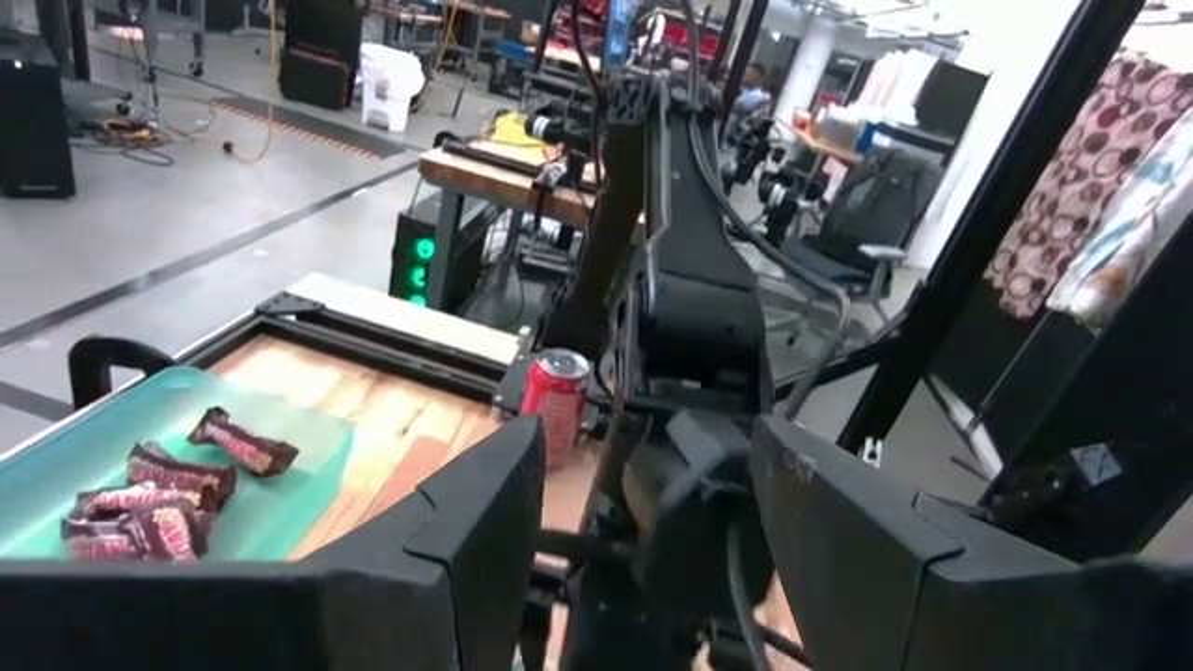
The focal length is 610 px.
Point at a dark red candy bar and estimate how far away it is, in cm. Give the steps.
Position in the image: (267, 455)
Endpoints: (201, 422), (288, 468)
Size in pixels = √((288 - 201)² + (468 - 422)²) = 98 px
Actual size ≈ 8.9 cm
Distance from the camera = focal length × actual size / size in pixels = 610 × 8.9 / 98 = 55.4 cm
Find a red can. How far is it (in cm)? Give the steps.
Position in the image: (556, 373)
Endpoints: (523, 403), (582, 414)
Size in pixels = √((582 - 523)² + (414 - 403)²) = 60 px
Actual size ≈ 6.2 cm
Distance from the camera = focal length × actual size / size in pixels = 610 × 6.2 / 60 = 63.0 cm
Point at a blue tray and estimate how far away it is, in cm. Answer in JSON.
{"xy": [71, 465], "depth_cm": 47.2}
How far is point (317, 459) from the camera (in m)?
0.568
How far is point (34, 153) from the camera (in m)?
2.639
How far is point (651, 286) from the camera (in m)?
0.309
